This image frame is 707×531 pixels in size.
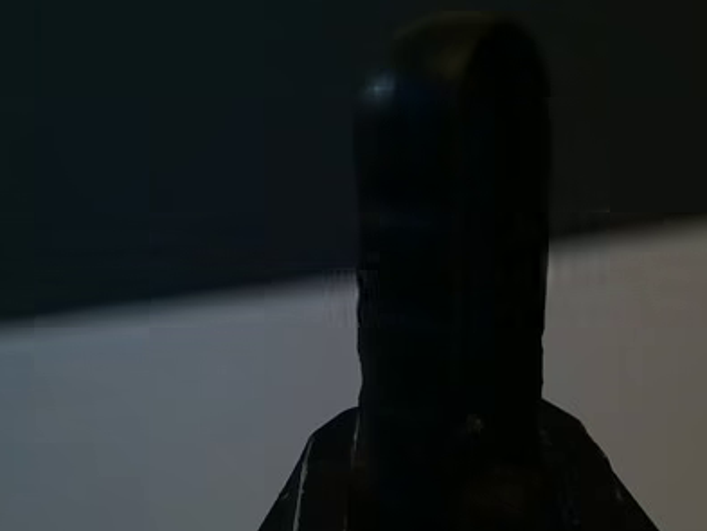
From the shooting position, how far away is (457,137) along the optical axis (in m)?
0.064

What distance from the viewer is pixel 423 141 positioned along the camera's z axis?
0.065 meters

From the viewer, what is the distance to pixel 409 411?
68mm

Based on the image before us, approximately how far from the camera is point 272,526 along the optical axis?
72 millimetres

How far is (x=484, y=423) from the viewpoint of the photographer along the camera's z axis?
0.223 feet

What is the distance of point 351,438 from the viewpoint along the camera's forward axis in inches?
3.27

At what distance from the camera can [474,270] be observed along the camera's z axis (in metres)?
0.066
